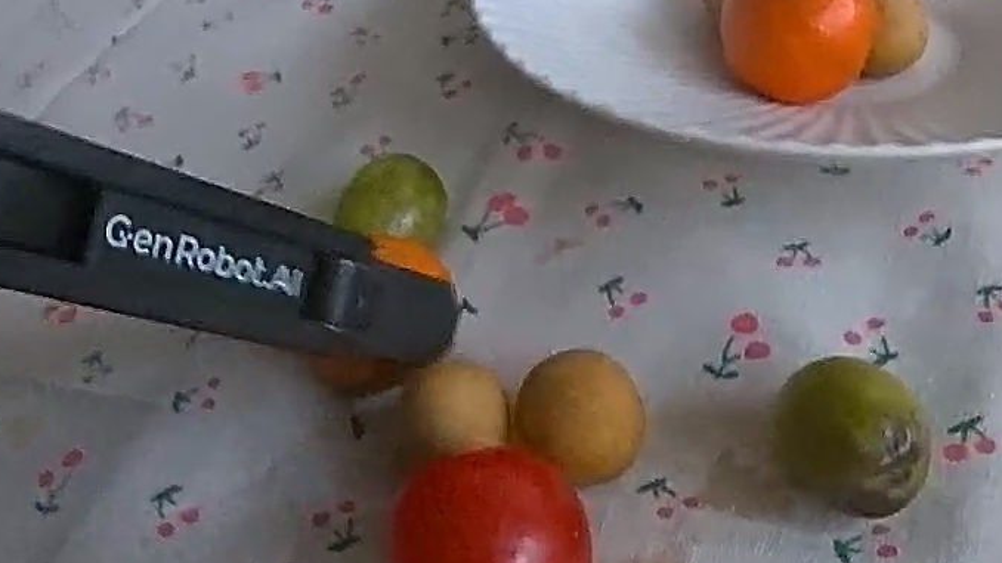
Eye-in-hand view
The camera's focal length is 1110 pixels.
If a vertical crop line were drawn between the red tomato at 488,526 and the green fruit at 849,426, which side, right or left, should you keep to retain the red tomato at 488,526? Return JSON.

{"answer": "left"}

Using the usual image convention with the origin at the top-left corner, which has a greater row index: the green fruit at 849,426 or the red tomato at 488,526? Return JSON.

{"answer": "the red tomato"}

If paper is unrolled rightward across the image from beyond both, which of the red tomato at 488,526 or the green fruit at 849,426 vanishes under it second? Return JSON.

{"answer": "the green fruit"}

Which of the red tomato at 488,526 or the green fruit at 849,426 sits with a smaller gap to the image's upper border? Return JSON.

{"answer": "the green fruit"}

